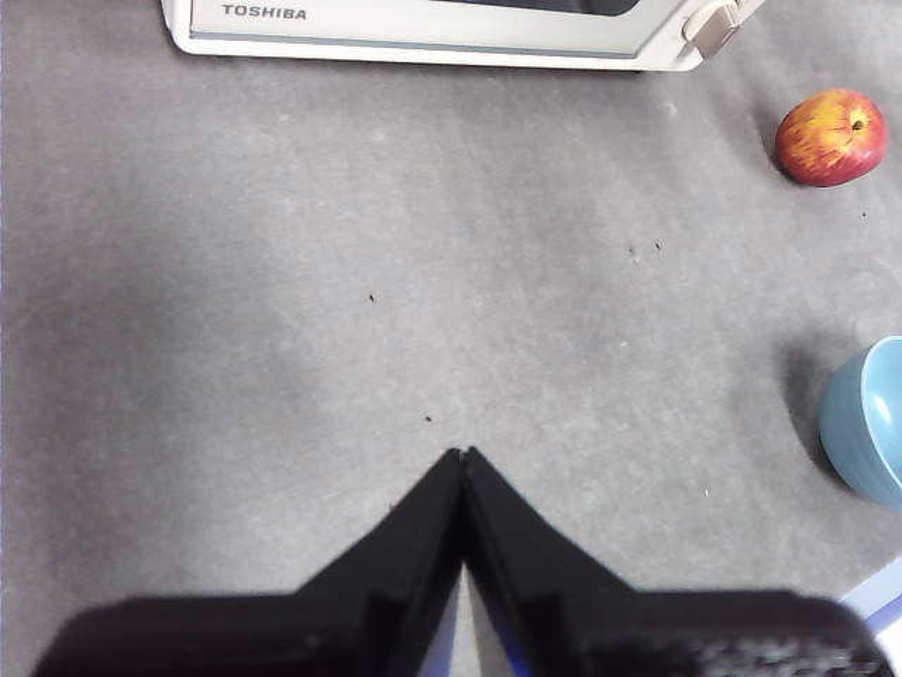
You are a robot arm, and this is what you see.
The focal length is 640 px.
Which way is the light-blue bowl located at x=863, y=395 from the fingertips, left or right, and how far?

right 24.8 cm

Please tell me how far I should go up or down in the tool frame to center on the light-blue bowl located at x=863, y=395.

down 10.2 cm

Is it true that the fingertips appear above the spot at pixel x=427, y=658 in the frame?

yes

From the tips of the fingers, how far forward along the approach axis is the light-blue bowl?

25.7 cm

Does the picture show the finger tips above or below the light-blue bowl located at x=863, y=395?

below

